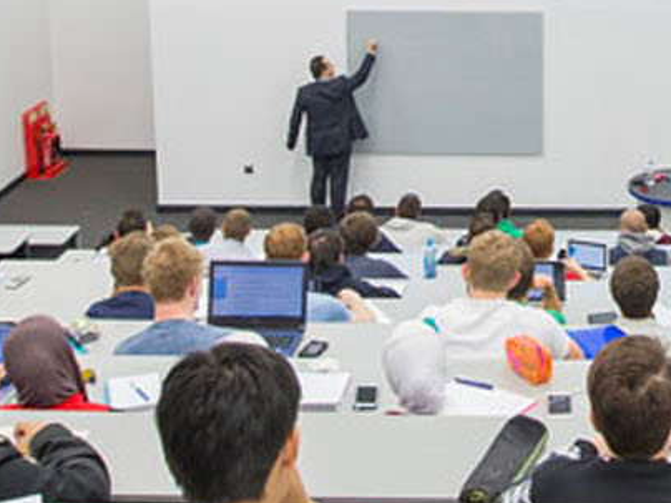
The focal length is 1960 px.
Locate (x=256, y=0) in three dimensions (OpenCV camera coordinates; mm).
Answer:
(-478, -1587, 12603)

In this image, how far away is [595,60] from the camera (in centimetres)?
1234

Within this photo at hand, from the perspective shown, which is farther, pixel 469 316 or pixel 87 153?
pixel 87 153

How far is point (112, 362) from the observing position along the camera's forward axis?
5454 millimetres

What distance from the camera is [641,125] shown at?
12.4 metres

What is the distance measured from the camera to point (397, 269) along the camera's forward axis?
7890mm

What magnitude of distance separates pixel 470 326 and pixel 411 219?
443cm

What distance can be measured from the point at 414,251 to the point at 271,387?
623cm

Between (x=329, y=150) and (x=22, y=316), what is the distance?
18.8 feet

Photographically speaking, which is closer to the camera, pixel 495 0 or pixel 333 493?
pixel 333 493

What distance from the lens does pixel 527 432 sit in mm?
3848

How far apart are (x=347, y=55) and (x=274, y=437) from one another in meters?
9.93

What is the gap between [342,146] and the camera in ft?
40.8

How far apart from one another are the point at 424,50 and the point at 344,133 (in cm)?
74

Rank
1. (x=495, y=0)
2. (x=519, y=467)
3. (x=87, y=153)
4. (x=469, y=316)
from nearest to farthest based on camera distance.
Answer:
(x=519, y=467) < (x=469, y=316) < (x=495, y=0) < (x=87, y=153)

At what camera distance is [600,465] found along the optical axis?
3476 mm

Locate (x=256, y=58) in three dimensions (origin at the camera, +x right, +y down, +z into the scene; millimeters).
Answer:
(-482, -1232, 12734)

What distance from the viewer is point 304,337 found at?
575 centimetres

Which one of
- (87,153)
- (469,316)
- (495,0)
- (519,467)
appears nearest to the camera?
(519,467)

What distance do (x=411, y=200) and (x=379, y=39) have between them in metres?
2.77

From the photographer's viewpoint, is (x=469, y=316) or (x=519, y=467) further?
(x=469, y=316)

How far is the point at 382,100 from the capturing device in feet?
41.6

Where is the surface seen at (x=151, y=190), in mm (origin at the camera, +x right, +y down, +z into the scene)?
(-1240, -428, 13971)
